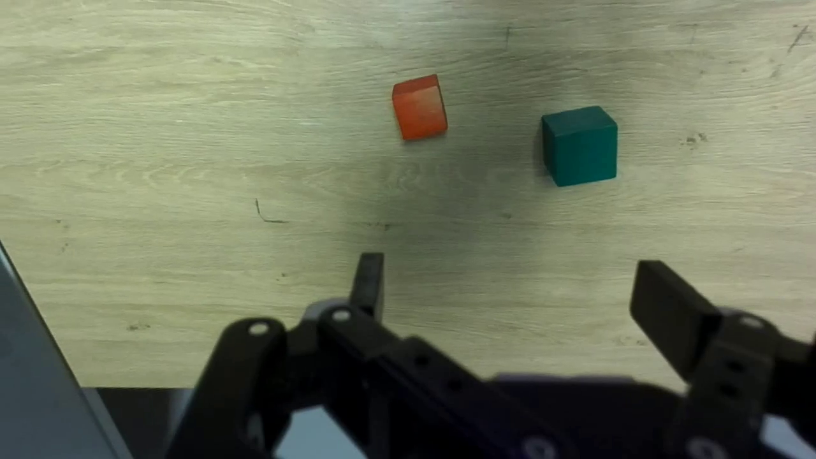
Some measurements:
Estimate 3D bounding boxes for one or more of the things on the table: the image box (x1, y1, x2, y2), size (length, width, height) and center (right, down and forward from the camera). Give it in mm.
- green cube: [542, 106, 618, 186]; [54, 51, 52]; [143, -76, 402] mm
- orange block: [392, 75, 448, 140]; [47, 40, 21]; [11, -106, 405] mm

